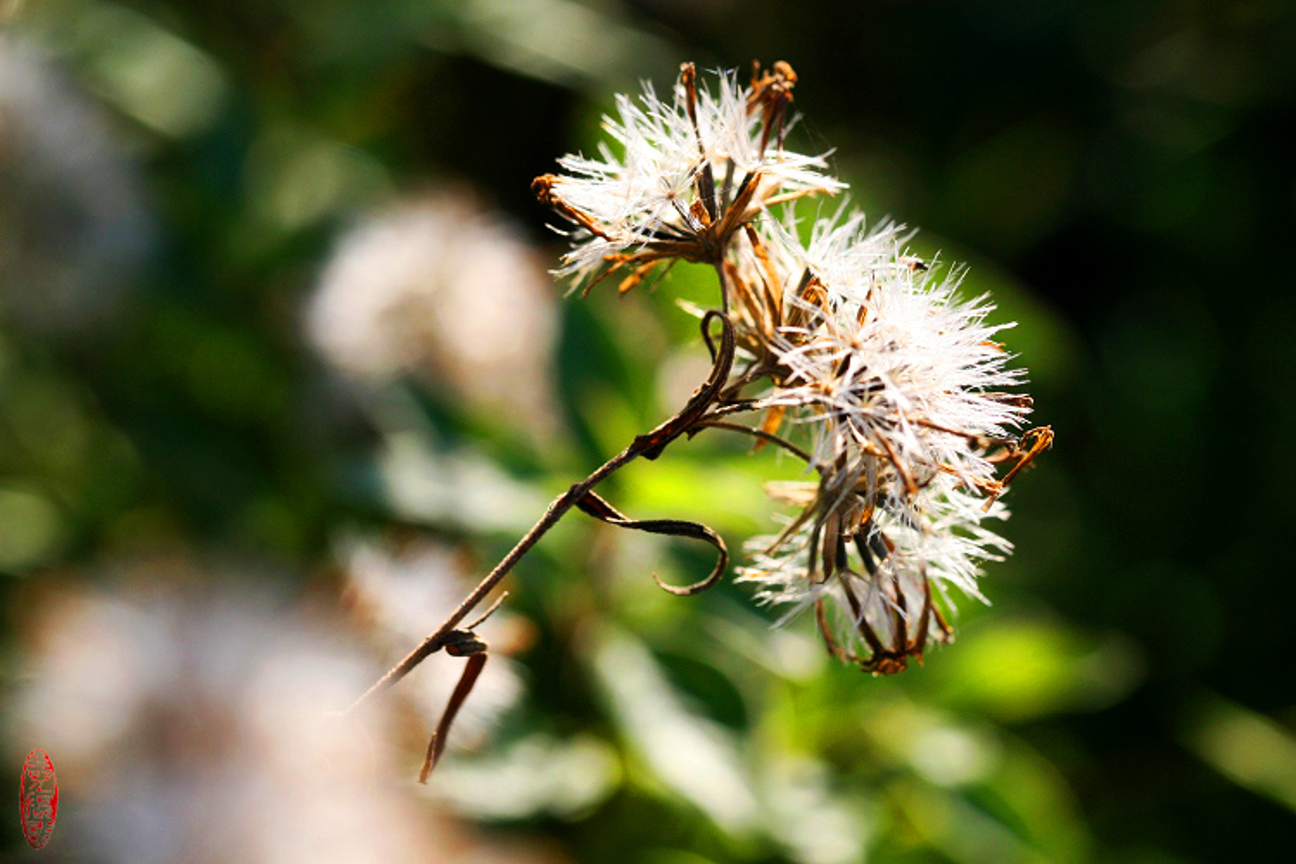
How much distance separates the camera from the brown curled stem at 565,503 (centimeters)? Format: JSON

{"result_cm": 11.5}

